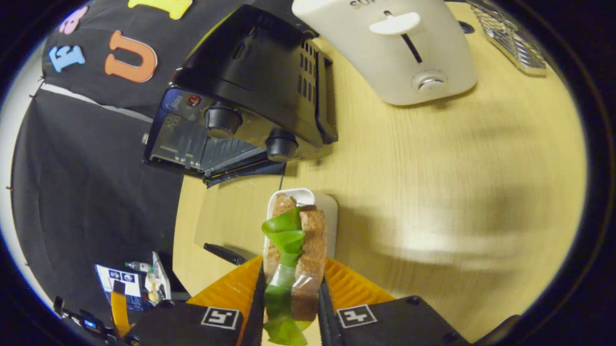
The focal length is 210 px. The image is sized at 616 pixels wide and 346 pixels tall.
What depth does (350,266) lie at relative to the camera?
18.9 cm

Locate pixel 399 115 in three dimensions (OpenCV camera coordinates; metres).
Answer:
(0.105, -0.073, 0.201)

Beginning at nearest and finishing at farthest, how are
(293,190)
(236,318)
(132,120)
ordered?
(236,318)
(293,190)
(132,120)

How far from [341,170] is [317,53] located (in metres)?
0.213

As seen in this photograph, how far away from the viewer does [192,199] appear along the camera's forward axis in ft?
1.927

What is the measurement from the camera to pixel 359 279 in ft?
0.333

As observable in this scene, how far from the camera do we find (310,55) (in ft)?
0.803

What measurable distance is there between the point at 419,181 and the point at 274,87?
0.173m

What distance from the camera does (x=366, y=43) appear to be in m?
0.119

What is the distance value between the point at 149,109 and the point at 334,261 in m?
1.246

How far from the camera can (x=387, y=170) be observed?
0.643 ft

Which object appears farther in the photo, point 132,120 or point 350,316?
point 132,120

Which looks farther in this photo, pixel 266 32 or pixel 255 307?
pixel 266 32

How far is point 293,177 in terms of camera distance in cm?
28.3

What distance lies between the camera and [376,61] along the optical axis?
0.449 ft

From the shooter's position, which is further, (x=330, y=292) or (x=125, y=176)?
(x=125, y=176)

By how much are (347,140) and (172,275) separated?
48.83 inches

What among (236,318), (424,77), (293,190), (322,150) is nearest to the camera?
(236,318)

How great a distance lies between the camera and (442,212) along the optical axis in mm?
145

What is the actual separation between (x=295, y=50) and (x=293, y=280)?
28.2 centimetres

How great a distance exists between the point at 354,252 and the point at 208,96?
0.214 m

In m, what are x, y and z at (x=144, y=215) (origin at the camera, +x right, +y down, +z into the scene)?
(-1.027, 0.307, 0.938)

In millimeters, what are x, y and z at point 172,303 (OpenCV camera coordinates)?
(-58, 67, 55)
